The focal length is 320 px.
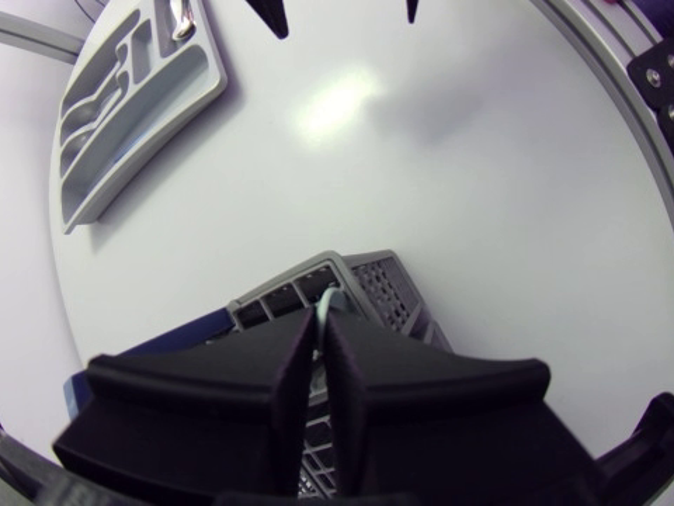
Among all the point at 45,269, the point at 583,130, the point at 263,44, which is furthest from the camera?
the point at 45,269

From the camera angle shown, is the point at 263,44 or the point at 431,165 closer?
the point at 431,165

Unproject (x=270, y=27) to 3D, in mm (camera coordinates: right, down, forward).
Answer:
(-34, -117, 134)

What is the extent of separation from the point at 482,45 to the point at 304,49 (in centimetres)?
16.3

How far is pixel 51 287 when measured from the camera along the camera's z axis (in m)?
0.481

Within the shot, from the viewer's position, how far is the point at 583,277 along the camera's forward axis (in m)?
0.185

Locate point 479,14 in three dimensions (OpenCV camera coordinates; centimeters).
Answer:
(12.6, -19.7, 19.4)

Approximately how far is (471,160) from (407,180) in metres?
0.051

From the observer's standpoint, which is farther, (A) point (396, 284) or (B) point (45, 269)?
(B) point (45, 269)

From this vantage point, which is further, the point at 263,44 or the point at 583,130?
the point at 263,44

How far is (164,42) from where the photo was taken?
29.4 centimetres

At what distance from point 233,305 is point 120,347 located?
0.397 meters

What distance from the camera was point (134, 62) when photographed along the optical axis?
30.0 centimetres

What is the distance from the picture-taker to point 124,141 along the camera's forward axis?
0.354 meters

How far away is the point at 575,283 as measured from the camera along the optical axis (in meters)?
0.188

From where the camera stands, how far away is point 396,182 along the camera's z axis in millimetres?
234

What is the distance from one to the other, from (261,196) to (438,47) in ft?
0.668

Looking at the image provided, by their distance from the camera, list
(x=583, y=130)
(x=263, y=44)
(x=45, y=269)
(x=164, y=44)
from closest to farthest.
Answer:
1. (x=583, y=130)
2. (x=263, y=44)
3. (x=164, y=44)
4. (x=45, y=269)

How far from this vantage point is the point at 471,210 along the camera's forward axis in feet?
0.707

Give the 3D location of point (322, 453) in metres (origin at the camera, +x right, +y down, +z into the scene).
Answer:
(-0.006, 0.099, 0.135)

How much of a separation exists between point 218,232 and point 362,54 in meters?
0.217

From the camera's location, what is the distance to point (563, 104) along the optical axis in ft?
0.589

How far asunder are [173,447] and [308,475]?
0.139 metres
